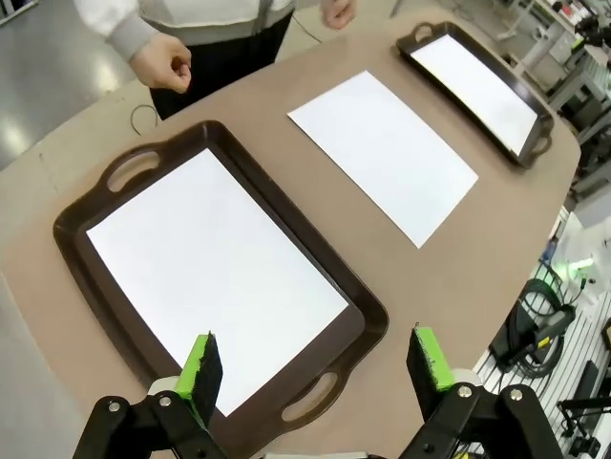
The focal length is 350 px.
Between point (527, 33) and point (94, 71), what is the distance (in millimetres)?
4019

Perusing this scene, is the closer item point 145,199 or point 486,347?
point 145,199

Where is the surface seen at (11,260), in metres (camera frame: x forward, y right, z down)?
(0.364, -0.420, 0.037)

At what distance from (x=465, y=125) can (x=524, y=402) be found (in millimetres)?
657

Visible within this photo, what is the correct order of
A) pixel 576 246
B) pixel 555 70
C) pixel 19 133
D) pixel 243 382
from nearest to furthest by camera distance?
pixel 243 382 → pixel 576 246 → pixel 19 133 → pixel 555 70

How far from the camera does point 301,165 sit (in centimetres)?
50.8

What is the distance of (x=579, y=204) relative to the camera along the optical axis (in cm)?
171.7

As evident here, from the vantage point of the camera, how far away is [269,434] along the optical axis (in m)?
0.354

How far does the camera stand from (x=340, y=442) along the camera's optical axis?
383mm

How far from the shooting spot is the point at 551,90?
218.1 cm

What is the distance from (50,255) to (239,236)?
0.272m

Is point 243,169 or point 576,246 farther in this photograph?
point 576,246

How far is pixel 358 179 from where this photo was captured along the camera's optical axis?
0.519 m

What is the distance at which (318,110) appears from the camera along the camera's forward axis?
21.75 inches

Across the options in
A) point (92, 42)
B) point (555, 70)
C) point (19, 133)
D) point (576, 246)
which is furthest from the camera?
point (555, 70)

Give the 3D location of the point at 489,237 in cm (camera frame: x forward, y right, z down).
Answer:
(53.9, 31.8, 0.6)

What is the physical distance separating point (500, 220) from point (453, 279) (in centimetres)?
17.0

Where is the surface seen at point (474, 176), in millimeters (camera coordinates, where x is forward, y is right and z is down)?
(580, 313, -107)

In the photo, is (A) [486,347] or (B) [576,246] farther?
(B) [576,246]

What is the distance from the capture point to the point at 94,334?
1.202ft

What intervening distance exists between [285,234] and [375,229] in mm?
134

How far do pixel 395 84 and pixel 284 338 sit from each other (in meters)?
0.513

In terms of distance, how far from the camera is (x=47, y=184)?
4.052ft
